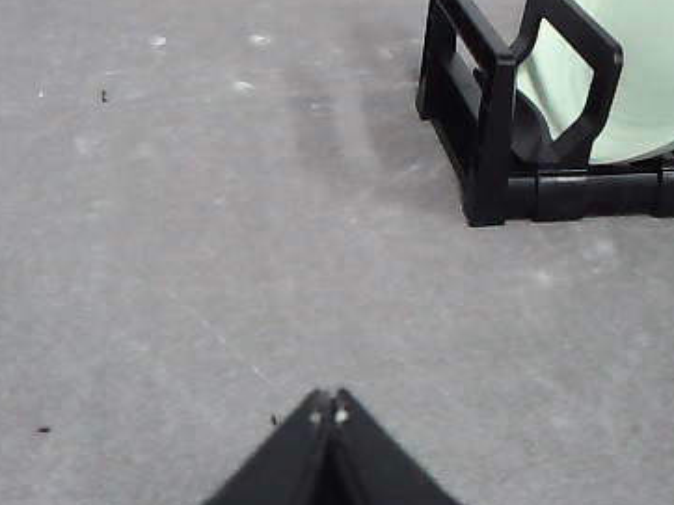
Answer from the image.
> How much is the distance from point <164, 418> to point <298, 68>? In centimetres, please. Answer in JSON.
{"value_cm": 28.4}
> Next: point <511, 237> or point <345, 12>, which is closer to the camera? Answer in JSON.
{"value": "point <511, 237>"}
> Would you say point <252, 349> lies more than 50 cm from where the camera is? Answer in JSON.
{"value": false}
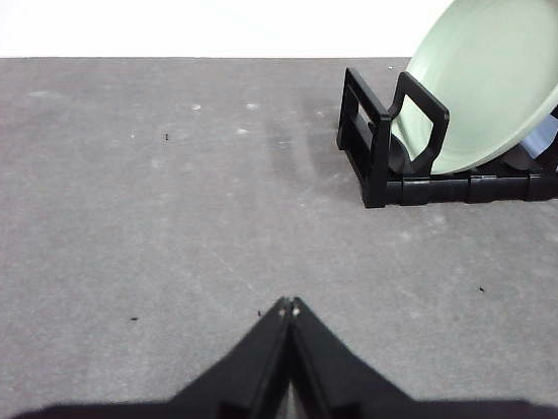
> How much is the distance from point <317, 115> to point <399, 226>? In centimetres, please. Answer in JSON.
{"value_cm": 21.7}
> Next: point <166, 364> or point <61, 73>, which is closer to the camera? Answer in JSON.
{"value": "point <166, 364>"}
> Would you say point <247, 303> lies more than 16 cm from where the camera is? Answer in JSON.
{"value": true}
